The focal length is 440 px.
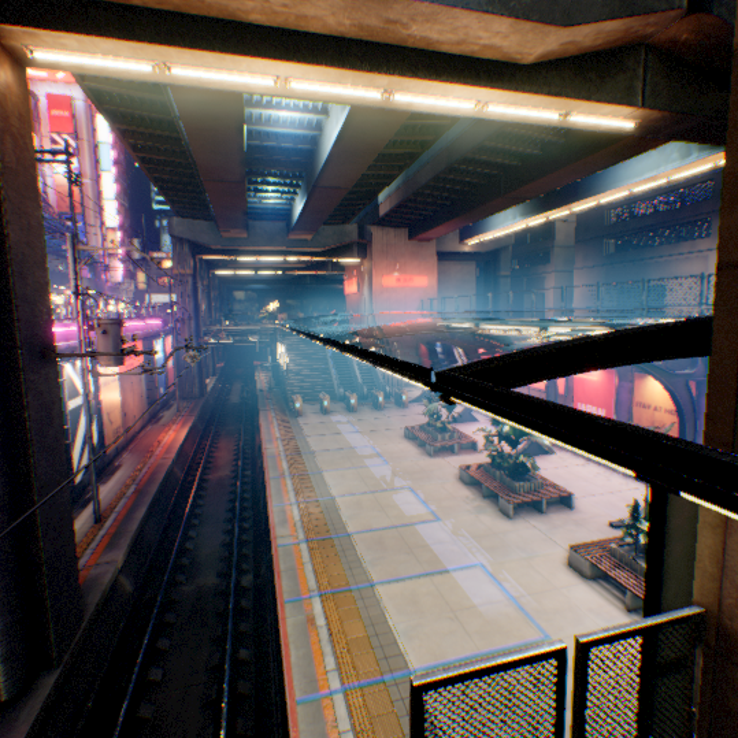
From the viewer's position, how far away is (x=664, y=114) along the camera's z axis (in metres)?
11.7

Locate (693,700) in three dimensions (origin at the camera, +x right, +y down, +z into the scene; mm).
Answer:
(2624, 2680, 3535)

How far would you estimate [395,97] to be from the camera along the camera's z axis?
10.4 meters

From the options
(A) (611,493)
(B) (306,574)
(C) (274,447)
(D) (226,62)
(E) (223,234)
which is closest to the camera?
(D) (226,62)

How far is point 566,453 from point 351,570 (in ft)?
46.5

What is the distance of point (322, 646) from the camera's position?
9668 mm

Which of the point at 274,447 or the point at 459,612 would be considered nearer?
the point at 459,612

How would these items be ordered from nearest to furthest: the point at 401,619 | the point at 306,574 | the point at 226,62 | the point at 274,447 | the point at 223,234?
1. the point at 226,62
2. the point at 401,619
3. the point at 306,574
4. the point at 274,447
5. the point at 223,234

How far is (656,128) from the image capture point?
12.6 metres

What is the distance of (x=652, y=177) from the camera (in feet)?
72.9

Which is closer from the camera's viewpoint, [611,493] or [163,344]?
[611,493]

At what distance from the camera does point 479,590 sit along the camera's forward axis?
11404 mm

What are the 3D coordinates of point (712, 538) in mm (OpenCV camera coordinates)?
(2706, 1337, 3430)

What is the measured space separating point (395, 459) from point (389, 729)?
1415 centimetres

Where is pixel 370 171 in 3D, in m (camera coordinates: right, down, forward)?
(0.08, -11.43, 25.32)

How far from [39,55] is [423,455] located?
19.6 m

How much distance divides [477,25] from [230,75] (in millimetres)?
5291

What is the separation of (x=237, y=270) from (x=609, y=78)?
47171 millimetres

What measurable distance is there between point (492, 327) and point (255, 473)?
18818mm

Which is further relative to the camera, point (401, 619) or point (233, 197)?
point (233, 197)

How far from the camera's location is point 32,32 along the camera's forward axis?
7.99m

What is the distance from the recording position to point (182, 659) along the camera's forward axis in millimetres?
11038

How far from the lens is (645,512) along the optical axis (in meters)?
11.4
